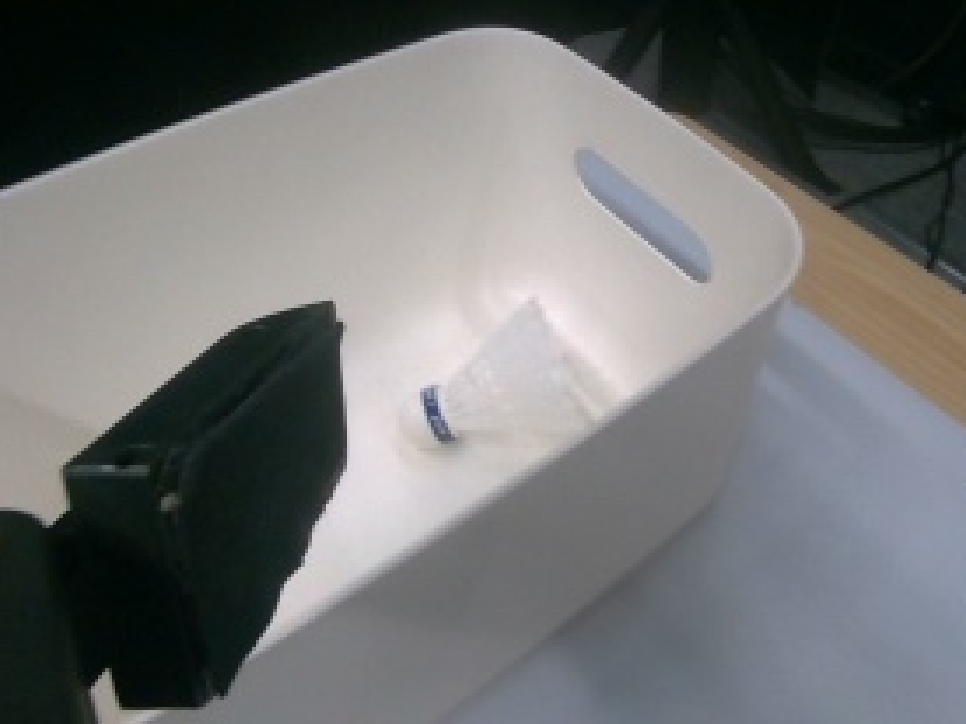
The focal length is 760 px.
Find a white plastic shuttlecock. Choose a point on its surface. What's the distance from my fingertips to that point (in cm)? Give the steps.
Where the fingertips would meet: at (643, 348), depth ≈ 11.2 cm
White plastic shuttlecock: at (509, 400), depth ≈ 35.3 cm
Ahead = object depth − fingertip depth = 35.3 − 11.2 = 24.1 cm
Right of the fingertips ≈ -4.3 cm
Down from the fingertips ≈ 3.8 cm
Distance = √(ahead² + right² + down²) = √(24.1² + (-4.3)² + 3.8²) = 24.8 cm
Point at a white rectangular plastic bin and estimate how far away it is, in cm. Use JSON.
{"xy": [376, 190], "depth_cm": 33.2}
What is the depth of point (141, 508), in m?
0.06
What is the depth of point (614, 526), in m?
0.24
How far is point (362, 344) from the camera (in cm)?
37.1
